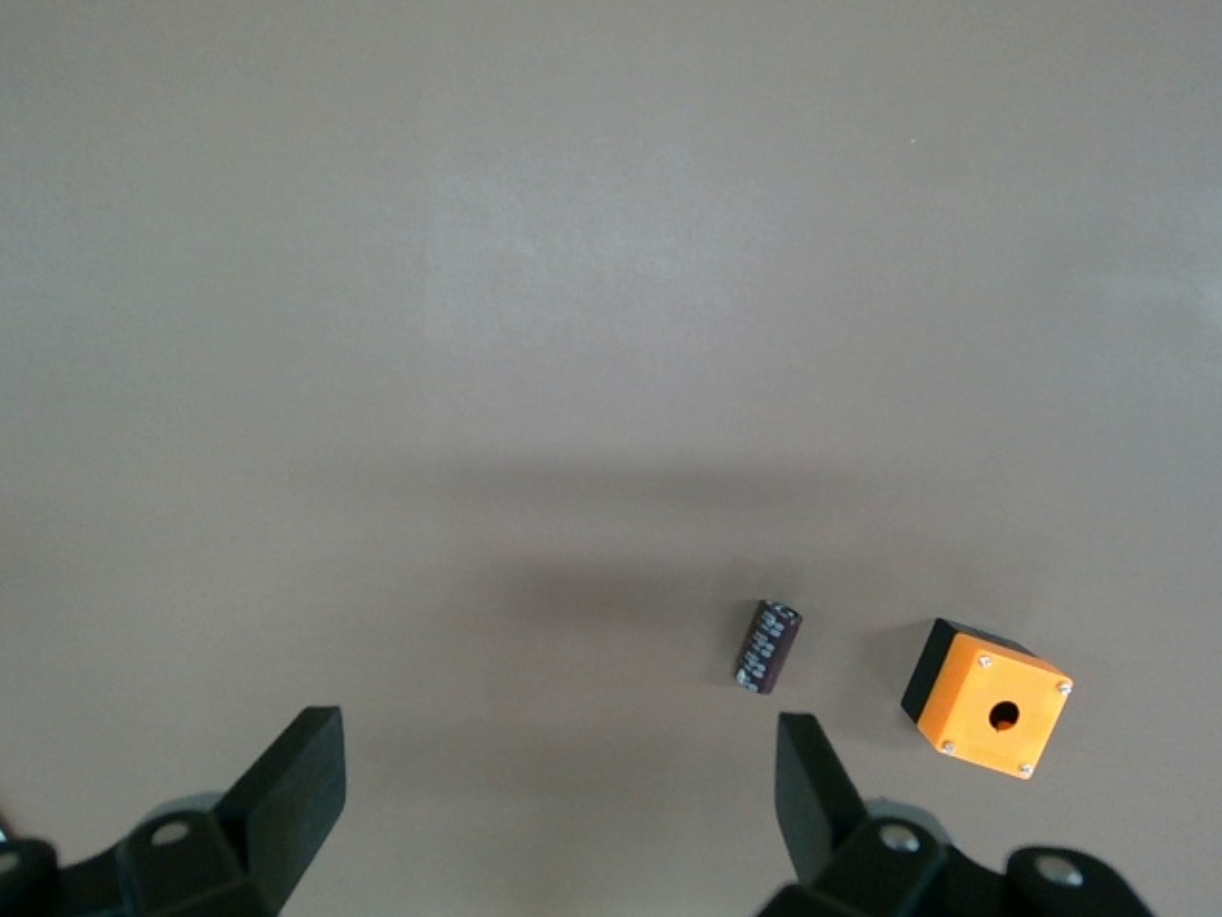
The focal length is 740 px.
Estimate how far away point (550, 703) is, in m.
0.556
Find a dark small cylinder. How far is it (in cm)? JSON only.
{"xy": [768, 646], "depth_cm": 52.6}
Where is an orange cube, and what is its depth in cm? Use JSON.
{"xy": [988, 696], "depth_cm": 49.7}
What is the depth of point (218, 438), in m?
0.521
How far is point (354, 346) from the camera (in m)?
0.512
